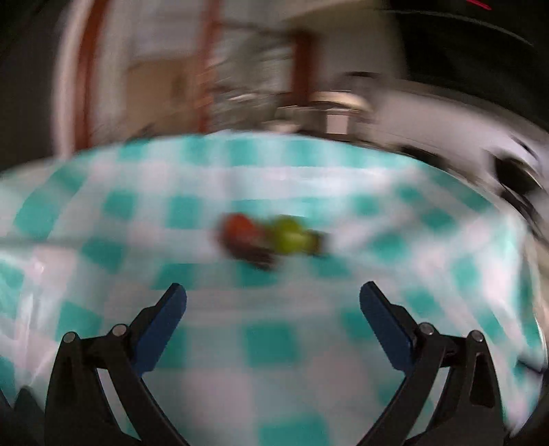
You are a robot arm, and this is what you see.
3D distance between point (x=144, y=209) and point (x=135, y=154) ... 101 mm.
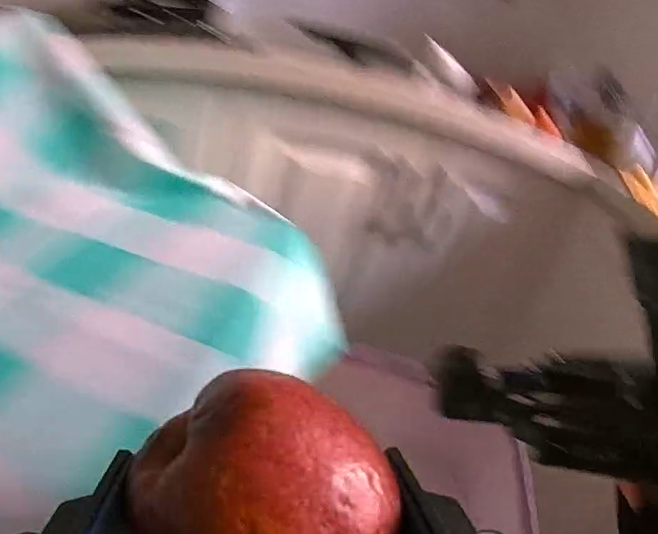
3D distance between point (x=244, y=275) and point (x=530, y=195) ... 551 mm.
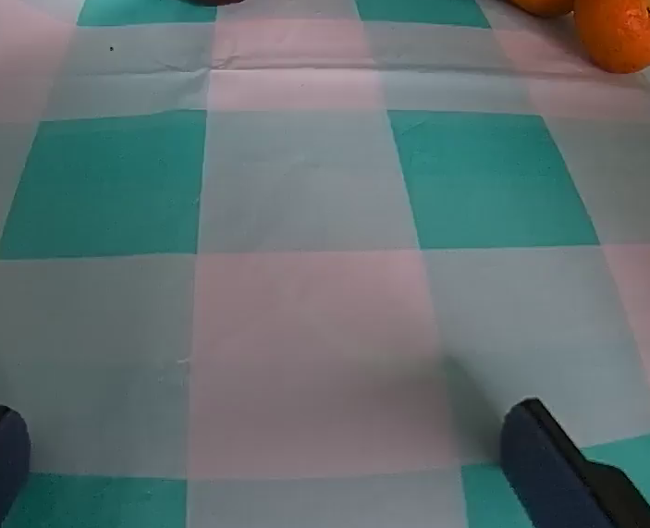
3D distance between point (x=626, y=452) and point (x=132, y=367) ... 118 mm.
